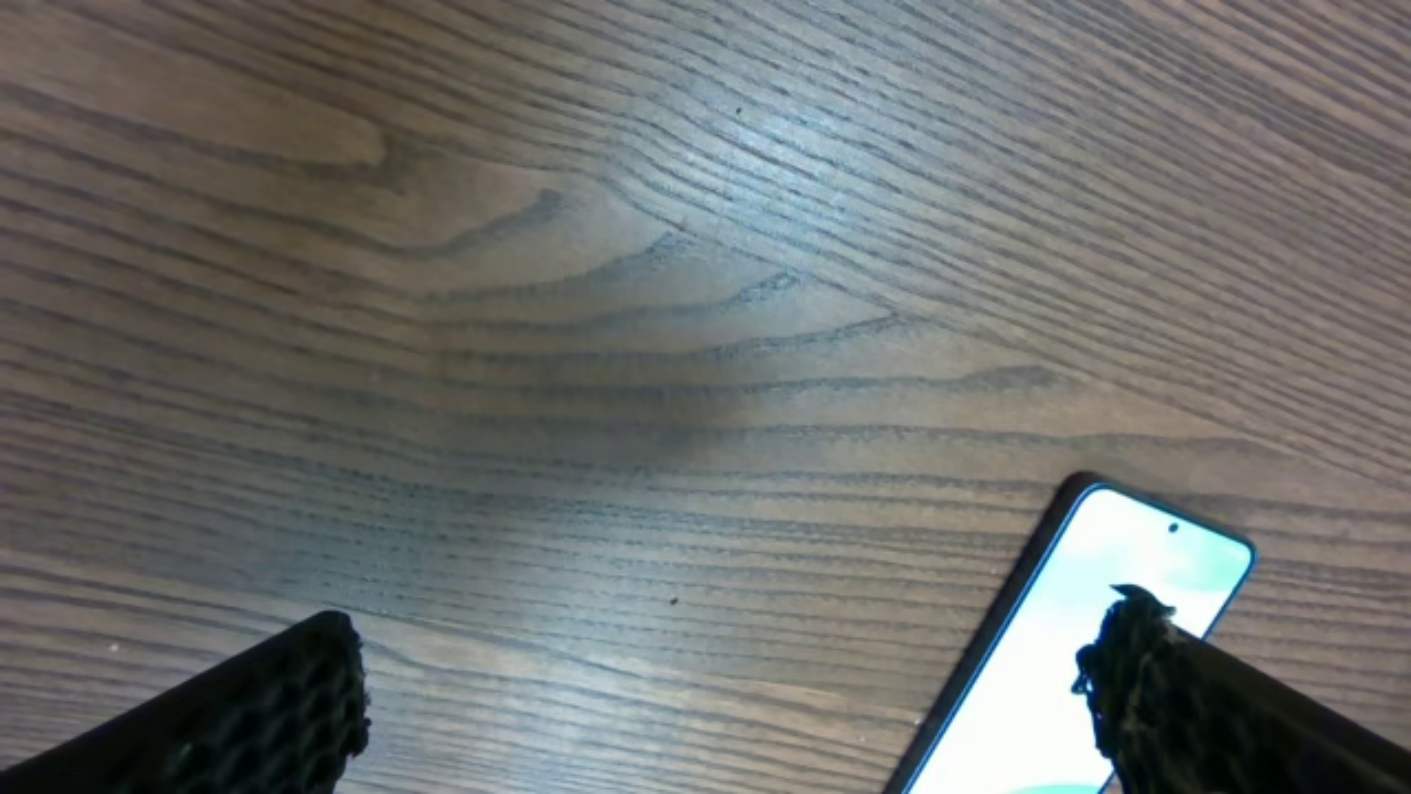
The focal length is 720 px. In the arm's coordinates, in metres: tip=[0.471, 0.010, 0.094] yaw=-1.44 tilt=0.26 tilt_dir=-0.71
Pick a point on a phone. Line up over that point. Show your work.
Phone: pixel (1006, 739)
Going straight down, the gripper lands at: (633, 419)
Error right in the image ≈ 0.123 m
Error up in the image ≈ -0.119 m
Image right, in the arm's axes = (cos(yaw), sin(yaw)) = (cos(-1.44), sin(-1.44)) = (0.130, -0.991)
Image up, in the arm's axes = (-sin(yaw), cos(yaw)) = (0.991, 0.130)
Move = error right * image right + error up * image up = 0.123 * (0.130, -0.991) + (-0.119) * (0.991, 0.130) = (-0.102, -0.137) m
Goal = tip + move = (0.471, 0.010) + (-0.102, -0.137) = (0.369, -0.127) m
Distance to move = sqrt((-0.102)^2 + (-0.137)^2) = 0.171 m
Lined up before the move (within 0.02 m)? 0.171 >= 0.02, so no
